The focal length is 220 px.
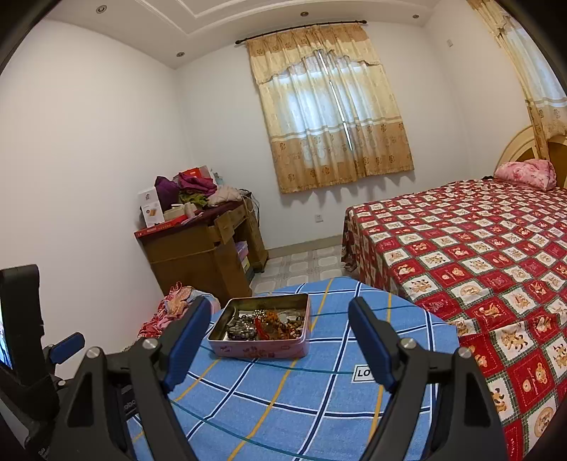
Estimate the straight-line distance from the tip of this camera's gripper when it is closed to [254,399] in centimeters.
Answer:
26.6

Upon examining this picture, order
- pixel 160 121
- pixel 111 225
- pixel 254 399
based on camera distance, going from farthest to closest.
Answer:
pixel 160 121 > pixel 111 225 > pixel 254 399

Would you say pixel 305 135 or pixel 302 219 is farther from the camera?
pixel 302 219

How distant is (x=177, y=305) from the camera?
46.59 inches

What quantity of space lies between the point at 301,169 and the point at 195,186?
109.0 cm

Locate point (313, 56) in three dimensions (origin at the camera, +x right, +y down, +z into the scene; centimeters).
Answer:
(40.0, -200.2, 168.3)

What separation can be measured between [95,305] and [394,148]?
2.808 m

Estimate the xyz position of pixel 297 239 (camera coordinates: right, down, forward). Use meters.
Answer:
(0.238, -0.032, 2.455)

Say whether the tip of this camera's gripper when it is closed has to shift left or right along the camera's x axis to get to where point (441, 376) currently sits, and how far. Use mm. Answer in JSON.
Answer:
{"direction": "right", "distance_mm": 61}

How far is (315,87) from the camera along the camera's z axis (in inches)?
71.51

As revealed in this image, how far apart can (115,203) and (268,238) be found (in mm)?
1683

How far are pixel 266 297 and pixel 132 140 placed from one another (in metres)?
1.676

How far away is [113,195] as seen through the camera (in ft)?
3.697

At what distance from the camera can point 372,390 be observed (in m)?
0.237

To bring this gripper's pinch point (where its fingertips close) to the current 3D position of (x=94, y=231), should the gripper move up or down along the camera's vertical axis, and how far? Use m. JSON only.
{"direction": "up", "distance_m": 0.099}

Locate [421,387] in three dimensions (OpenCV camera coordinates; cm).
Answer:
(4.7, 4.7, 4.7)

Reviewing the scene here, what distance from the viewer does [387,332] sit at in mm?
79

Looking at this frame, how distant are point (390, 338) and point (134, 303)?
151.2 centimetres

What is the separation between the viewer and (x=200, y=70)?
1.902m

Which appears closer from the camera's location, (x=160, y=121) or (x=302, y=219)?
(x=160, y=121)

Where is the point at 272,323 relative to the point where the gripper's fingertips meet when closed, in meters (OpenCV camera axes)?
(-0.010, 0.123, 0.277)

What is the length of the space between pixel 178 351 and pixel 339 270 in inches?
73.65

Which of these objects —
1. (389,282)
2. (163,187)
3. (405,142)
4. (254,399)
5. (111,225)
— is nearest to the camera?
(254,399)

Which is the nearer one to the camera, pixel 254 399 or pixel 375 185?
pixel 254 399

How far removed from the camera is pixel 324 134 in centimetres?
197.4

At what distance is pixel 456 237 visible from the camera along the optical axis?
556mm

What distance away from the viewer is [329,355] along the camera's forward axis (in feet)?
1.106
